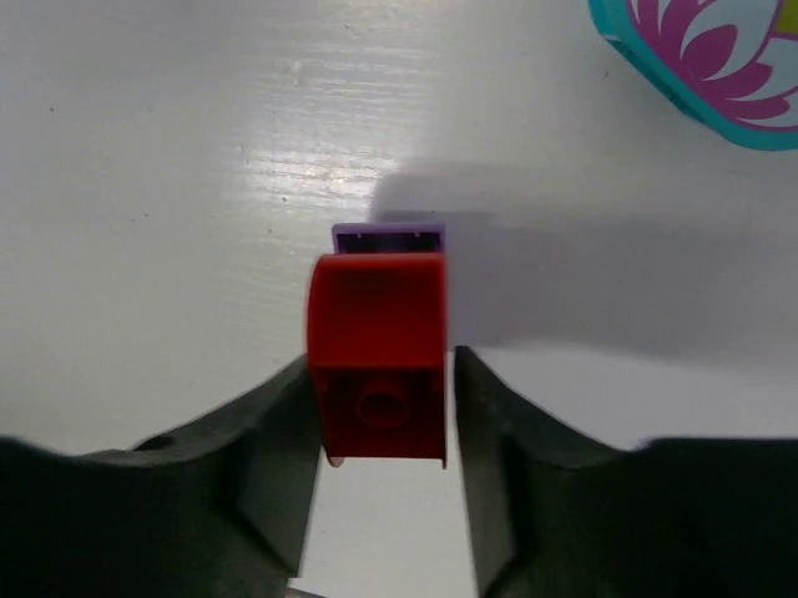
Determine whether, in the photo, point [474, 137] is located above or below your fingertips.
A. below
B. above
B. above

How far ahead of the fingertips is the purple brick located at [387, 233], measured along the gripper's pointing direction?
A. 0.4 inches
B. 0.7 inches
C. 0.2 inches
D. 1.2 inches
D. 1.2 inches

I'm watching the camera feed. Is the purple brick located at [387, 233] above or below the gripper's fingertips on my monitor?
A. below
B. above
B. above

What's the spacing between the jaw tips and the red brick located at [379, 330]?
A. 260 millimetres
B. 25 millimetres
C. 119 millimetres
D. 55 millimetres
B. 25 millimetres

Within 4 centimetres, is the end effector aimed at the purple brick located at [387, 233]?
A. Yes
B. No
A. Yes

